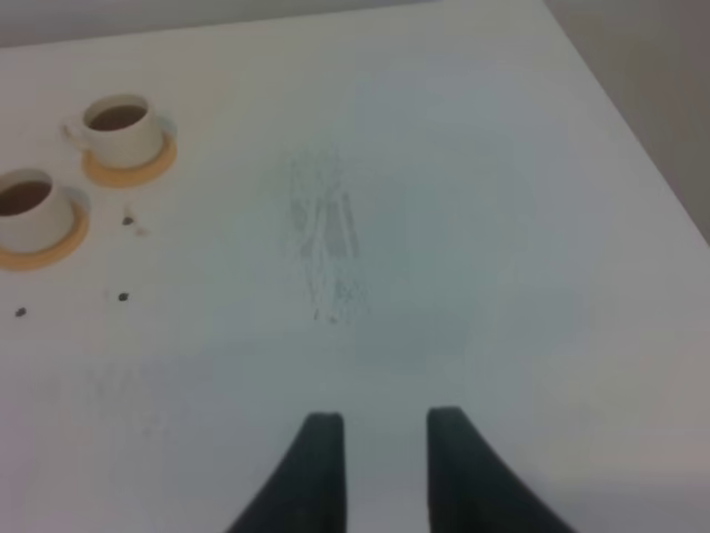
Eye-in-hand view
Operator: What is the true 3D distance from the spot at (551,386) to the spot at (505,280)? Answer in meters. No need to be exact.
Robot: 0.08
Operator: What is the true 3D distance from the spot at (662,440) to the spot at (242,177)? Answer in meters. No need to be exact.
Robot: 0.45
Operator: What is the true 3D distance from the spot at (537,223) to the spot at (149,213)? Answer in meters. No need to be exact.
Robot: 0.28
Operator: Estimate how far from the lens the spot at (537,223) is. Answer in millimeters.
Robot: 478
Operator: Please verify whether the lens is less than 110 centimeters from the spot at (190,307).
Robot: Yes
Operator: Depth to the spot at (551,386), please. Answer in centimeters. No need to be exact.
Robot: 39
